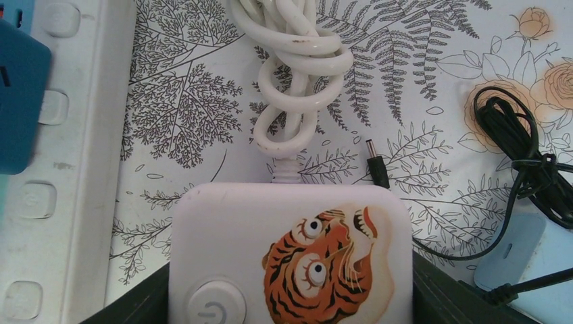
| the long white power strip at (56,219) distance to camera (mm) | 125 |
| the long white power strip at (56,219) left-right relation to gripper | left |
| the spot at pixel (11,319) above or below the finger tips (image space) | below |
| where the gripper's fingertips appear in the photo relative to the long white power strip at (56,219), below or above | below |
